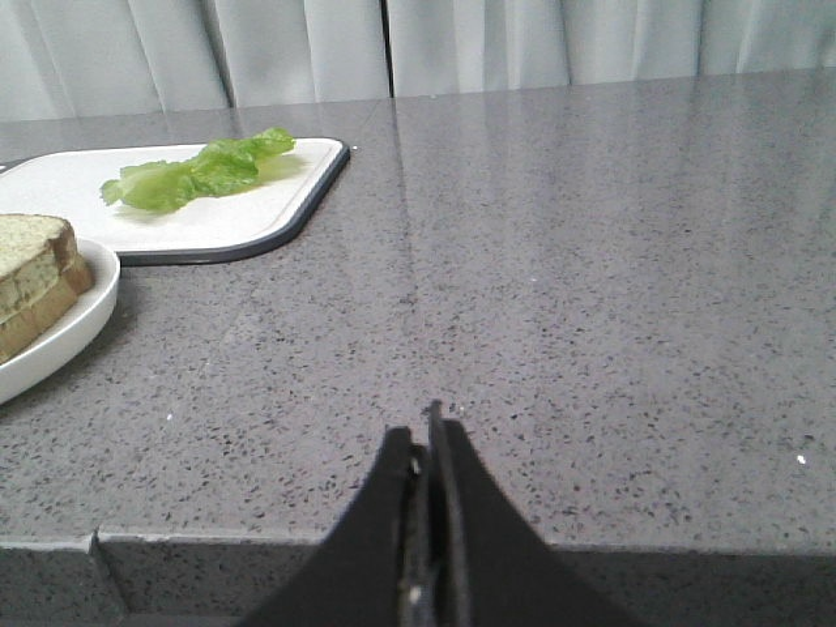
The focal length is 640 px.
Which half of the picture would contain the part of the plate @ x=80, y=325, left or right, after a flip that keeps the left and right edges where they are?
A) left
B) right
A
If the image were cropped to keep only x < width / 2, would the lettuce be cut out?
A) yes
B) no
B
